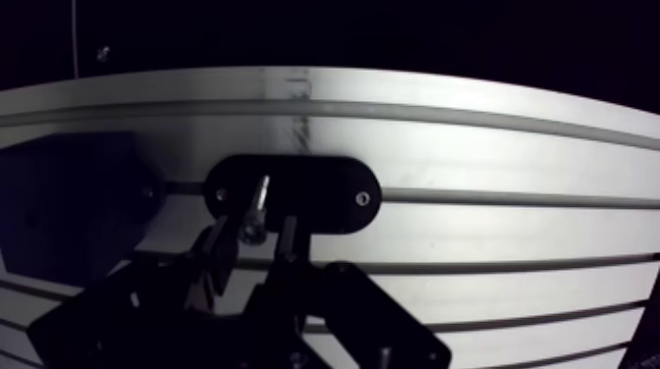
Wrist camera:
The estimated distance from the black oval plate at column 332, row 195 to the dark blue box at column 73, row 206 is 14.1 centimeters.
